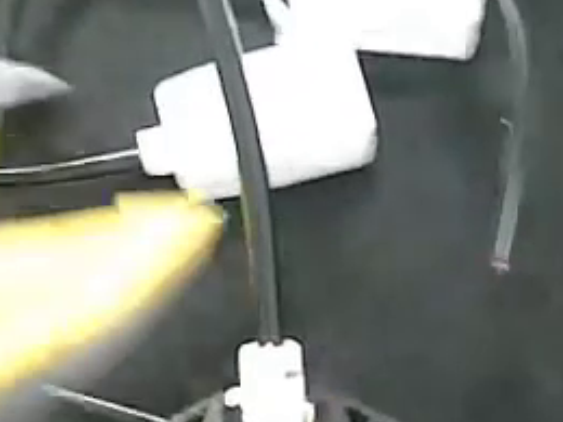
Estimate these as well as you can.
Find the depth of the surface at (256, 78). I need it in inches. Leave out the unit.
Answer:
9.5
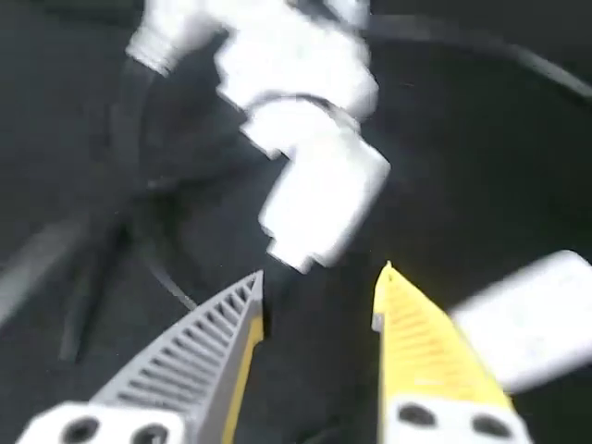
Find the depth of the surface at (490, 115). I need it in inches. Leave out the unit.
Answer:
7.5
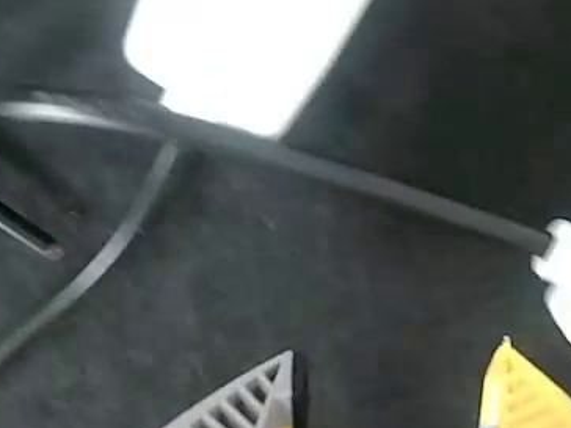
Find the depth of the surface at (360, 25). I need it in inches. Leave out the unit.
Answer:
5.2
